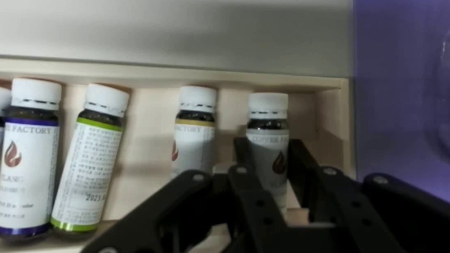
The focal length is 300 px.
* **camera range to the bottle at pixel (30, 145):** 14.8 cm
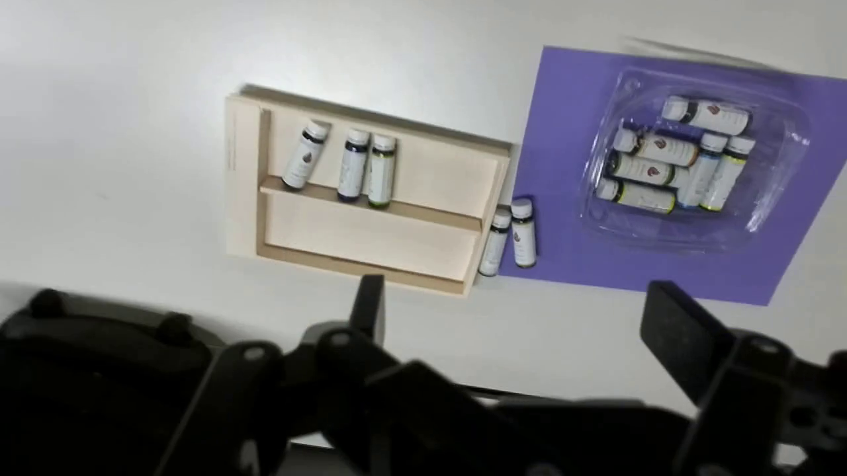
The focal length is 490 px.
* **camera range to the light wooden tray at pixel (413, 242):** 56.6 cm
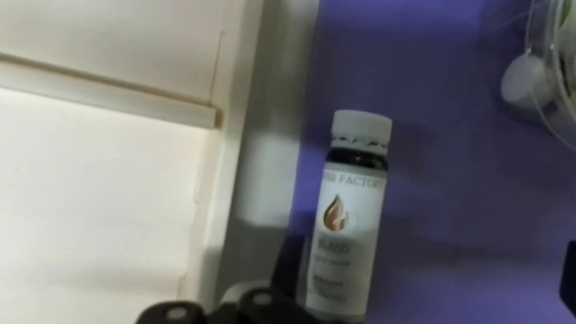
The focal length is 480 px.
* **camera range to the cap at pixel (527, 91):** 20.2 cm
